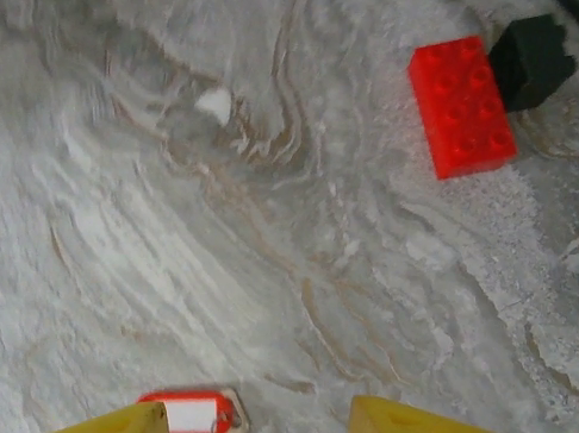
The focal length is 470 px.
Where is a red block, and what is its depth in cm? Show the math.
Position in the image: (462, 113)
Endpoints: (444, 43), (478, 171)
Apparent span = √((478 - 444)² + (171 - 43)²) = 132 px
Actual span ≈ 6.3 cm
Distance from the camera = focal length · actual span / apparent span = 470 · 6.3 / 132 = 22.4 cm
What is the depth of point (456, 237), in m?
0.224
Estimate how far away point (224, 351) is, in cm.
22.3
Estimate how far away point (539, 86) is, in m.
0.211
